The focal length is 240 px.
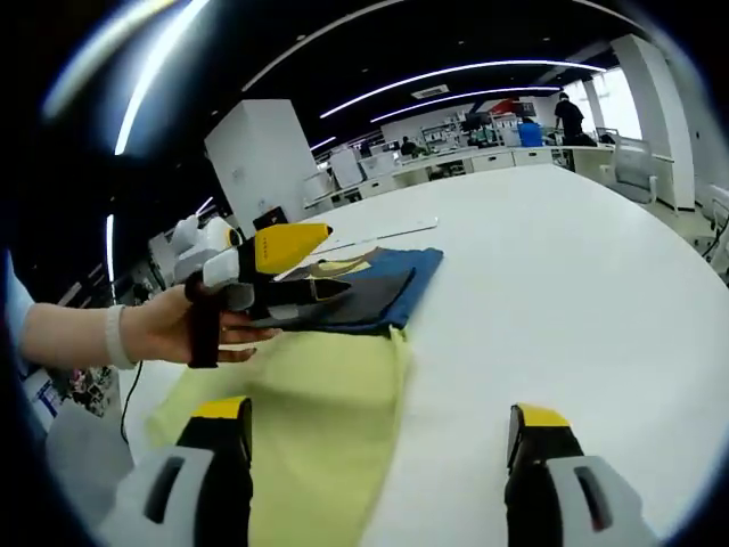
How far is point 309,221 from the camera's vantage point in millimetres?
1068

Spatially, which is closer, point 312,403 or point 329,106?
point 312,403

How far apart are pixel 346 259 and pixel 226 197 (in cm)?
328.7

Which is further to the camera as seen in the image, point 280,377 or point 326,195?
point 326,195

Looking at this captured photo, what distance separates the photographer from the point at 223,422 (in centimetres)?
7.3

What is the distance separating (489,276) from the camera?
232 mm

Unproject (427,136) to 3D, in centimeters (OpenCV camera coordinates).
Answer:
(129.3, -392.6, 509.2)

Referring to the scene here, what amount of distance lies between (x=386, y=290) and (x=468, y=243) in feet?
0.467

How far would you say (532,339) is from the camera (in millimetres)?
148

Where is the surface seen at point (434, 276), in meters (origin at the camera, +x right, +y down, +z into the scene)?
(0.067, -0.017, 0.271)

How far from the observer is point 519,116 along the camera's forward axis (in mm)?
3106

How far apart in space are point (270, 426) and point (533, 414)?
0.181 meters

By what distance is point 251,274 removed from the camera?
14.1 cm

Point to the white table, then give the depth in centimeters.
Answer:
(570, 296), 16.0 centimeters

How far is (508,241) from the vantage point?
0.279 m

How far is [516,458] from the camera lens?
2.42 inches

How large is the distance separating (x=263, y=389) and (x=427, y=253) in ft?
0.808
